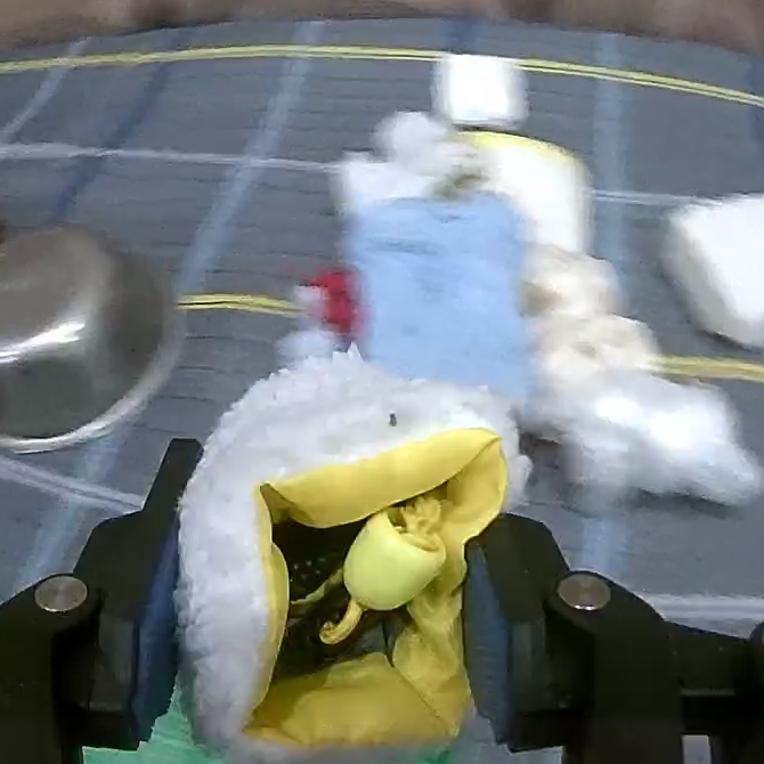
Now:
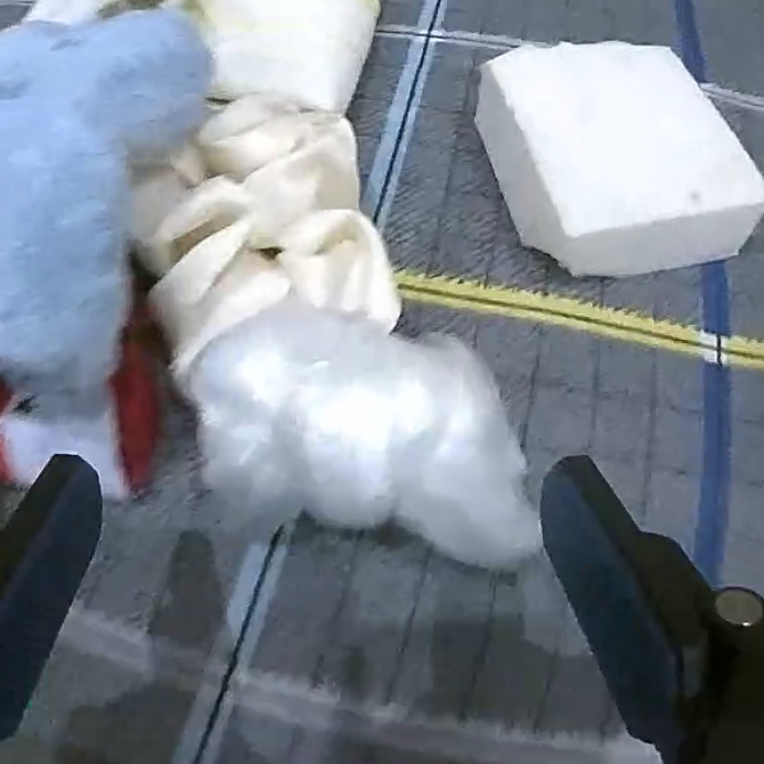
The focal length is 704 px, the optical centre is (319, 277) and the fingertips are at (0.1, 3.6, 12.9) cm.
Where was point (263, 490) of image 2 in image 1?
[624, 480]
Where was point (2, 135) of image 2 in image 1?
[422, 278]
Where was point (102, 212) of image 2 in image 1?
[520, 326]
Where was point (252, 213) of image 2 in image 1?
[568, 322]
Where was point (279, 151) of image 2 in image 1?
[570, 283]
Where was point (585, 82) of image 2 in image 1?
[731, 228]
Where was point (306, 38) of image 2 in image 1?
[555, 205]
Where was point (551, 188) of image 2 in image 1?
[726, 296]
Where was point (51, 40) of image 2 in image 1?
[426, 212]
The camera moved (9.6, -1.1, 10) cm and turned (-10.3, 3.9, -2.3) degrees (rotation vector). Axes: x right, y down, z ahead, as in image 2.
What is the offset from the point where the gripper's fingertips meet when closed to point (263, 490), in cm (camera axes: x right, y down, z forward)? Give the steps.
Same point in image 1: (624, 480)
Lens distortion: too large to triangulate
Depth by eye ≈ 13.9 cm
Right of the camera ≈ -1.1 cm
Down from the camera ≈ 4.4 cm
From the fingertips = (right, down, depth) − fingertips = (-1.1, 4.4, 13.9) − (0.1, 3.6, 12.9) = (-1.2, 0.8, 1.0) cm
Between the fingers? maybe
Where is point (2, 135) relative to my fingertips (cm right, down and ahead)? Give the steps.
Same point in image 1: (422, 278)
Lens distortion: too large to triangulate
Depth by eye ≈ 14.6 cm
Right of the camera ≈ -7.2 cm
Down from the camera ≈ -3.2 cm
From the fingertips = (right, down, depth) − fingertips = (-7.2, -3.2, 14.6) − (0.1, 3.6, 12.9) = (-7.3, -6.8, 1.7) cm
Between the fingers? no
